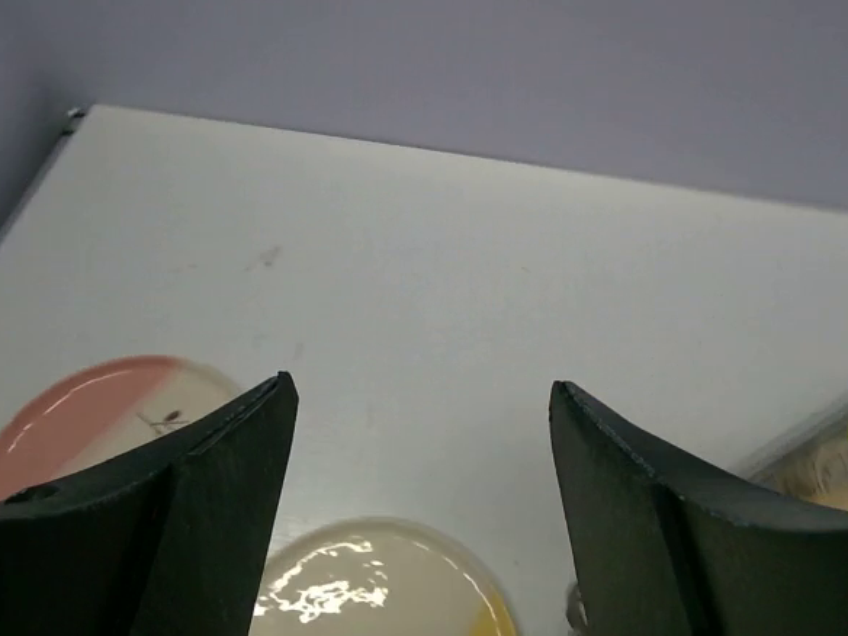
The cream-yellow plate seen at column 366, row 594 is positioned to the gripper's left.
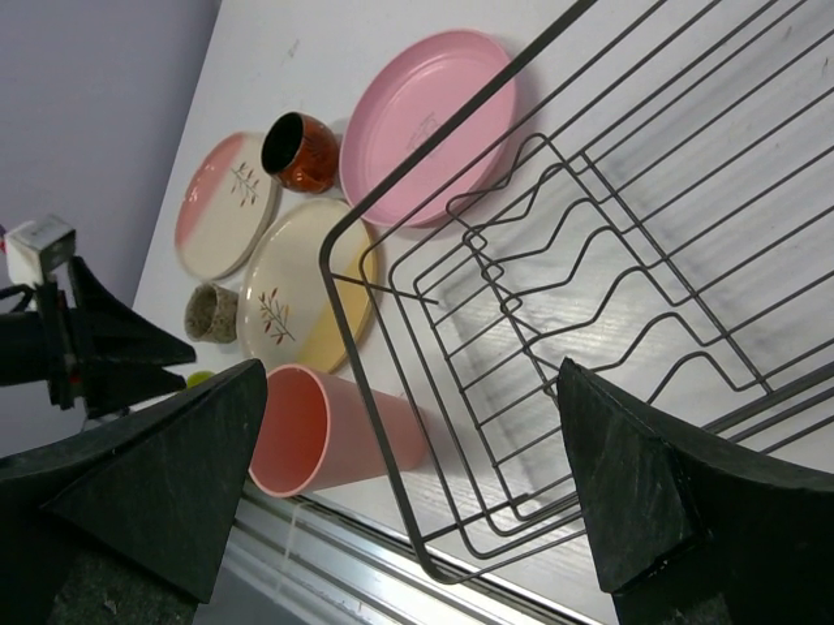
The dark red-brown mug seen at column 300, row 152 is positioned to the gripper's left.
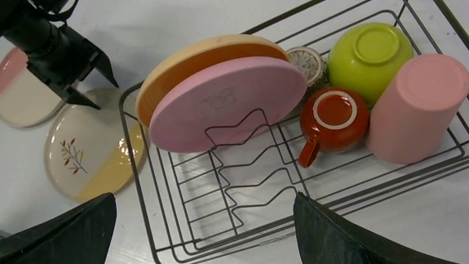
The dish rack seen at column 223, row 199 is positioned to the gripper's right.
